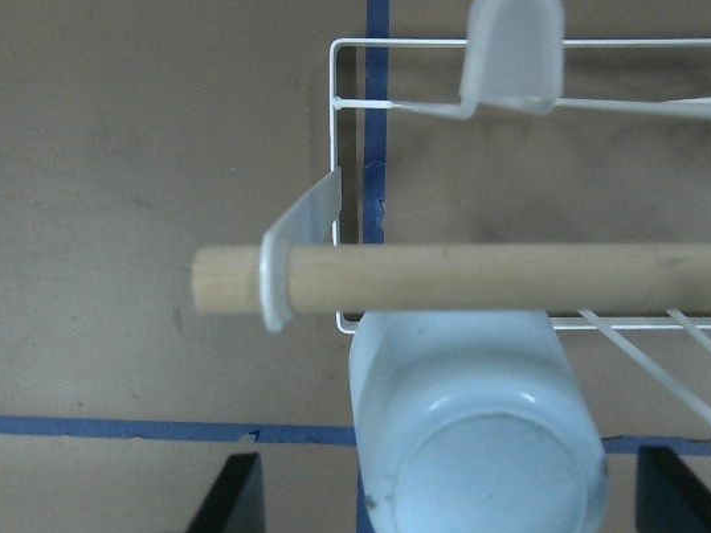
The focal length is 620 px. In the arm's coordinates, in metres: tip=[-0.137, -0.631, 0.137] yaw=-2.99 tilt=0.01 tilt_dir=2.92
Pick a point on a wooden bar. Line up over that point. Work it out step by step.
Wooden bar: at (503, 277)
Spot straight below the gripper: (445, 463)
Gap right in the image ≈ 0.009 m
Gap up in the image ≈ 0.055 m
Image right, in the arm's axes = (cos(yaw), sin(yaw)) = (cos(-2.99), sin(-2.99)) = (-0.989, -0.151)
Image up, in the arm's axes = (-sin(yaw), cos(yaw)) = (0.151, -0.989)
Move = gap right * image right + gap up * image up = 0.009 * (-0.989, -0.151) + 0.055 * (0.151, -0.989) = (-0.001, -0.056) m
Target = tip + move = (-0.137, -0.631) + (-0.001, -0.056) = (-0.138, -0.687) m
Distance to move = sqrt((-0.001)^2 + (-0.056)^2) = 0.056 m
Lined up to begin with (within 0.02 m)? 0.056 >= 0.02, so no
